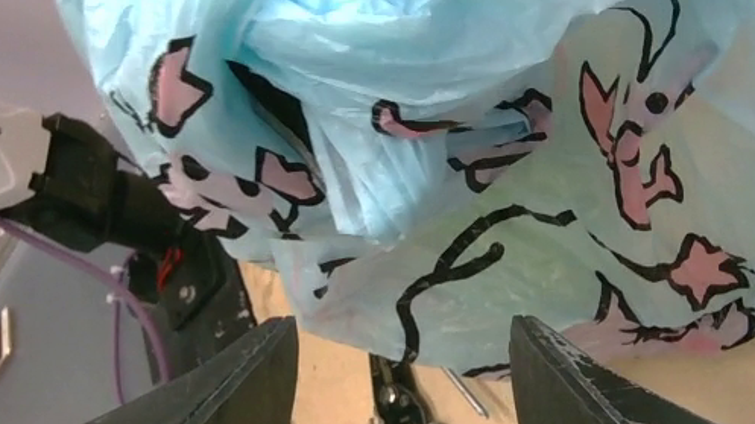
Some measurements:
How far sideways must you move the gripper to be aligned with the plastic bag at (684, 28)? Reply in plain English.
The arm's lateral step to align the jaws with the plastic bag at (684, 28) is 2.5 inches right.
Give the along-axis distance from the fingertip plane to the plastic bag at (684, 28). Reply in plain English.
Measured along the approach axis, the fingertips are short of the plastic bag at (684, 28) by 2.0 inches.
